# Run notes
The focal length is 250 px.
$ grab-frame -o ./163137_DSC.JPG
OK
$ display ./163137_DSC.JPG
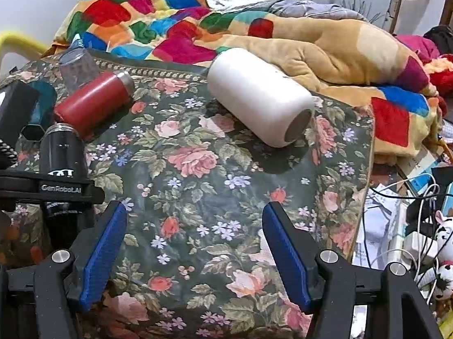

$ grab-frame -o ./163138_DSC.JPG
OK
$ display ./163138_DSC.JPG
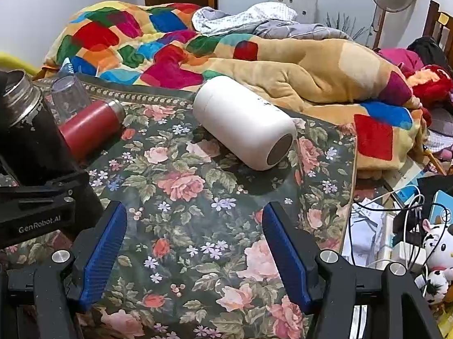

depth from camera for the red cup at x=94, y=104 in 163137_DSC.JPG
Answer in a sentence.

The scene depth at the red cup at x=94, y=104 in 163137_DSC.JPG is 33.3 centimeters.

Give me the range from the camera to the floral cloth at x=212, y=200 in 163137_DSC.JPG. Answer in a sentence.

The floral cloth at x=212, y=200 in 163137_DSC.JPG sits 27.3 centimeters from the camera.

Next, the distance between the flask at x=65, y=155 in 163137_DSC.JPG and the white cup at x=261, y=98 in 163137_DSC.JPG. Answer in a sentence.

The straight-line distance between the flask at x=65, y=155 in 163137_DSC.JPG and the white cup at x=261, y=98 in 163137_DSC.JPG is 22.4 centimeters.

